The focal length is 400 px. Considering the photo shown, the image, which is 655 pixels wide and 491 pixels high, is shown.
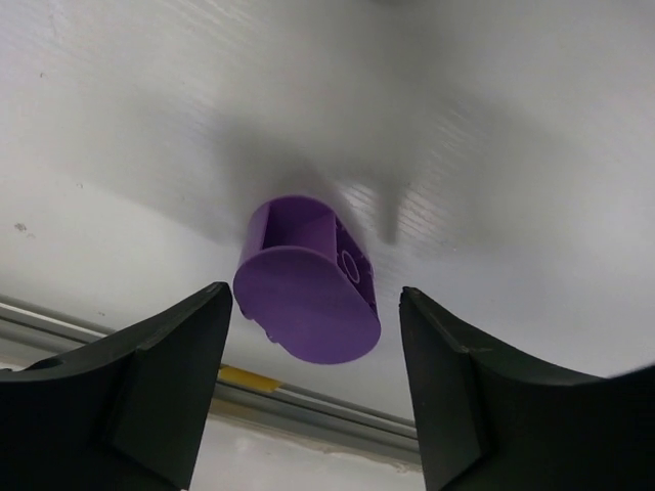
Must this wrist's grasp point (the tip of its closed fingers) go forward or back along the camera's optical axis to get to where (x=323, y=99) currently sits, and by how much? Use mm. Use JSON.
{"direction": "back", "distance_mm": 23}

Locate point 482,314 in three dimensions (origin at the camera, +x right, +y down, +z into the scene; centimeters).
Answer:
(7.3, 3.1, 18.9)

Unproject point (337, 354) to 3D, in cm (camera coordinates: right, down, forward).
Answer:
(0.4, 4.0, 15.4)

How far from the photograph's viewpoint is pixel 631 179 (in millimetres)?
144

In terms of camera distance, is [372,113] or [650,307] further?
[650,307]

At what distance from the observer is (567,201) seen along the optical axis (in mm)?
150

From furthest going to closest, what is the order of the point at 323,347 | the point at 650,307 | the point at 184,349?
the point at 650,307, the point at 323,347, the point at 184,349

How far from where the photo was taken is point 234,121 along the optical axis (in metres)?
0.130

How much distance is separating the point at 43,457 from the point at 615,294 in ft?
0.695

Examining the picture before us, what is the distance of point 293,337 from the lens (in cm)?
14.9

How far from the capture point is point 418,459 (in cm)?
27.8

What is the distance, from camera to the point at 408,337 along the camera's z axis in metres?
0.131

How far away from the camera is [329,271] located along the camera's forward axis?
129 mm

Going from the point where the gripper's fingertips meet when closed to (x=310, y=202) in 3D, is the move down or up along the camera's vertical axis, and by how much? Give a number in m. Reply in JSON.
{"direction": "up", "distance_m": 0.034}

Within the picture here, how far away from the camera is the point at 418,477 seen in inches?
11.16

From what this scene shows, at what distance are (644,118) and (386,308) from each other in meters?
0.118

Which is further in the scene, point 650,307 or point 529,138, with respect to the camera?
point 650,307

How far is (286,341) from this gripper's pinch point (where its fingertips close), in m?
0.020

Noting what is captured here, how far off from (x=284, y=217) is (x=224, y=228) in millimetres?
27

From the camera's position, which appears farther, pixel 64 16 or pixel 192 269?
pixel 192 269

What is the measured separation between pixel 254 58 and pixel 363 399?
189mm

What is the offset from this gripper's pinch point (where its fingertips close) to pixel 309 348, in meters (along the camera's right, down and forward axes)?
(-0.001, 0.021, 0.003)

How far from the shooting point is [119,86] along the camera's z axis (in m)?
0.123

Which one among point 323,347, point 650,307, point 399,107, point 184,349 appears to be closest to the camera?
point 184,349

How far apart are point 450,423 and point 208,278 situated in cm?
12.0

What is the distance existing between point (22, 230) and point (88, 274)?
0.096ft

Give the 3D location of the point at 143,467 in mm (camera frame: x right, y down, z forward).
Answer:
(-39, 46, 83)
